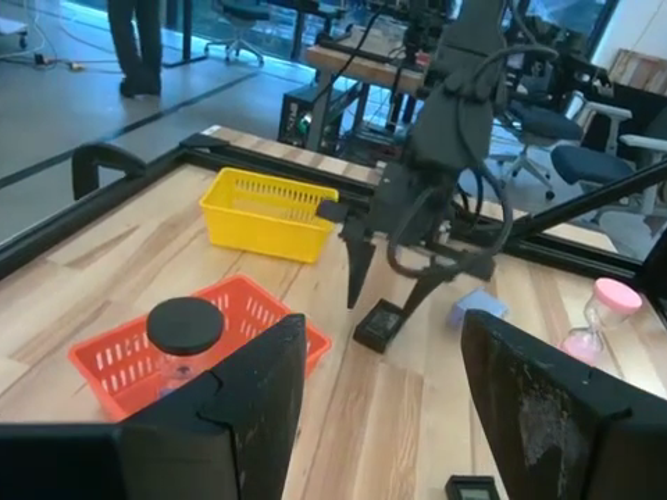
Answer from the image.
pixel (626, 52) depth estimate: 337 cm
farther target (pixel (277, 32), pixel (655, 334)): Pixel (277, 32)
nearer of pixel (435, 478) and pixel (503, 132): Pixel (435, 478)
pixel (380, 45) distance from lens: 198 cm
